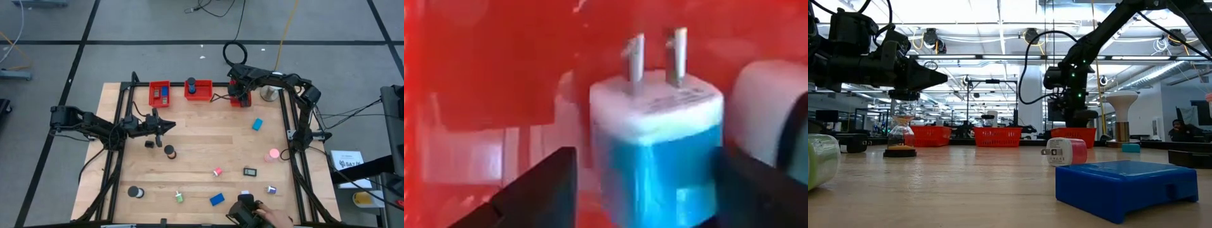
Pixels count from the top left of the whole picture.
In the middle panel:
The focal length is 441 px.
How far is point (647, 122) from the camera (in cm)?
10.0
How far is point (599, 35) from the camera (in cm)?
11.8
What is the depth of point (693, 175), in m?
0.104
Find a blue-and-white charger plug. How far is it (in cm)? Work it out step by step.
Pixel: (653, 162)
Edge pixels: (591, 134), (721, 134)
Size in the image = 721 - 591 = 130 px
Real size ~ 3.2 cm
Distance from the camera = focal length * real size / size in the image = 441 * 3.2 / 130 = 10.9 cm
